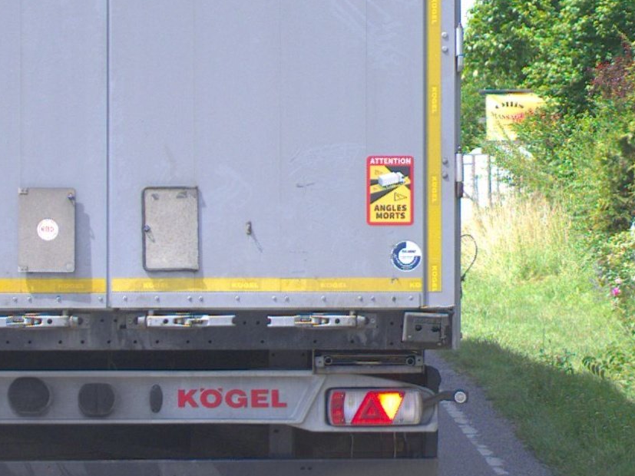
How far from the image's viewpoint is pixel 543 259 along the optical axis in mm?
39502

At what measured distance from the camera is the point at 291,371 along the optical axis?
38.6 ft

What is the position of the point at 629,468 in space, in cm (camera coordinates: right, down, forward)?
(166, 122, 1396)

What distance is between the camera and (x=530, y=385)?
2033 cm

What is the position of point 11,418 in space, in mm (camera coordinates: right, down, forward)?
(-1106, 649, 9520)

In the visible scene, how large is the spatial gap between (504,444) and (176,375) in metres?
2.51

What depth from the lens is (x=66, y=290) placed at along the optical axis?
366 inches

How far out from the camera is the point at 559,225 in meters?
40.1

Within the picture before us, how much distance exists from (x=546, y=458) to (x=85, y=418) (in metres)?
6.31

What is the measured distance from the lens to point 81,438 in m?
10.5

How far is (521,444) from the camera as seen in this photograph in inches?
645

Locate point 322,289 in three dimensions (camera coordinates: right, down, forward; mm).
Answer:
(18, 183, 9327)

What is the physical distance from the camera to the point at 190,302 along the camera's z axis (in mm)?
9362

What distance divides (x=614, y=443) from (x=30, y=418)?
601cm

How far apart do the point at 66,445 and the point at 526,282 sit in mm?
29522

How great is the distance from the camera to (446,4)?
9.42 m

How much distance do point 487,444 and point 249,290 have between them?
286 inches

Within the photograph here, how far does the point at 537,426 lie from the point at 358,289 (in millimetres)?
8122
